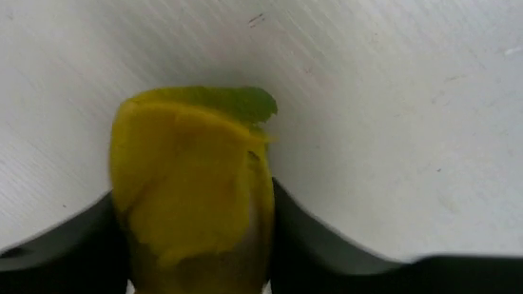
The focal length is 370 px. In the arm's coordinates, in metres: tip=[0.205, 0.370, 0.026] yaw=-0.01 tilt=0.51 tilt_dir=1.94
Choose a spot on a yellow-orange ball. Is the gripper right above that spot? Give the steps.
Yellow-orange ball: at (191, 223)
Spot straight below the gripper: (208, 172)
Gap right in the picture ≈ 0.010 m, after correcting for the viewing angle (in raw pixels, the point is left of the landing spot)
Gap up in the picture ≈ 0.018 m, after correcting for the viewing angle (in raw pixels, the point is below the landing spot)
Picture right, in the arm's axes = (cos(yaw), sin(yaw)) = (cos(-0.01), sin(-0.01)) = (1.000, -0.010)
Picture up, in the arm's axes = (-sin(yaw), cos(yaw)) = (0.010, 1.000)
Move = gap right × picture right + gap up × picture up = 0.010 × (1.000, -0.010) + 0.018 × (0.010, 1.000) = (0.010, 0.018) m
Target = tip + move = (0.205, 0.370) + (0.010, 0.018) = (0.215, 0.388) m
Distance to move = √(0.010² + 0.018²) = 0.021 m
Lined up (within 0.02 m)? 0.021 ≥ 0.02, so no
